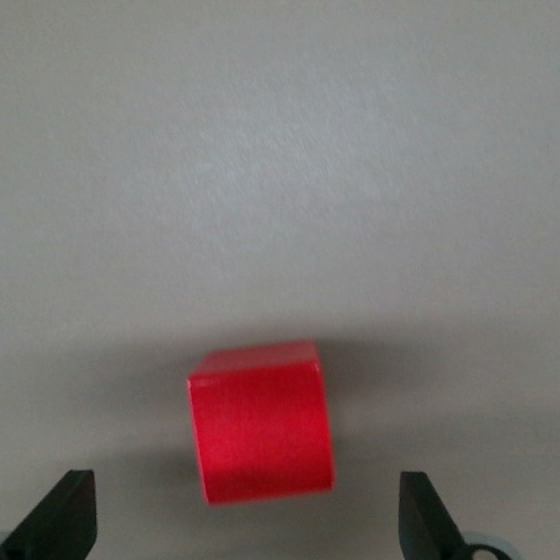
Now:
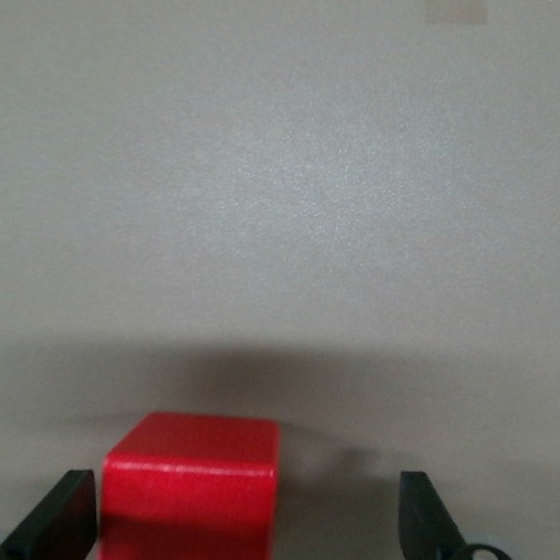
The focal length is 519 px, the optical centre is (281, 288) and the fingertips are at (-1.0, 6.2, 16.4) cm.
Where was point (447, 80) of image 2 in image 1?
[395, 29]
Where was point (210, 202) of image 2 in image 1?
[221, 173]
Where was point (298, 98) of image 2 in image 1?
[275, 70]
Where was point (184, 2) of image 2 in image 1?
[165, 9]
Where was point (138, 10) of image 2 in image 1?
[127, 23]
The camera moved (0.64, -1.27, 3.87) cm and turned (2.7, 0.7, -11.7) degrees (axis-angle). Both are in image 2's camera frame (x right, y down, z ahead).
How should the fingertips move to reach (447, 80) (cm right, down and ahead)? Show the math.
Same point in image 1: (395, 29)
Lens distortion: small, but there's too little parallax to triangulate reliably
Depth by eye ≈ 18.5 cm
Right of the camera = (x - centre x) · depth / focal length = (447 - 281) · 18.5 / 519 = 5.9 cm
Down from the camera = (y - centre y) · depth / focal length = (80 - 288) · 18.5 / 519 = -7.4 cm
Offset = (right, down, depth) - fingertips = (5.9, -7.4, 18.5) - (-1.0, 6.2, 16.4) = (6.9, -13.6, 2.1) cm
Would the fingertips close on that exact spot? no
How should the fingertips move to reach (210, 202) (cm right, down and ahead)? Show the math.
Same point in image 1: (221, 173)
Lens distortion: small
Without the rotation = (221, 173) rotated by (-2.7, -0.7, 11.7) degrees = (237, 188)
Parallax in x = 237 - 210 = 27 px
Pixels from centre = 237 - 281 = -44 px
Depth = (focal length · move right - pixels from centre · move ahead) / parallax = (519 · 0.64 - (-44) · 3.87) / 27 = (332.16 - (-170.28)) / 27 = 502.44 / 27 = 18.6 cm
Right of the camera = (x - centre x) · depth / focal length = (210 - 281) · 18.6 / 519 = -2.5 cm
Down from the camera = (y - centre y) · depth / focal length = (202 - 288) · 18.6 / 519 = -3.1 cm
Offset = (right, down, depth) - fingertips = (-2.5, -3.1, 18.6) - (-1.0, 6.2, 16.4) = (-1.5, -9.3, 2.2) cm
Would the fingertips close on that exact spot? no
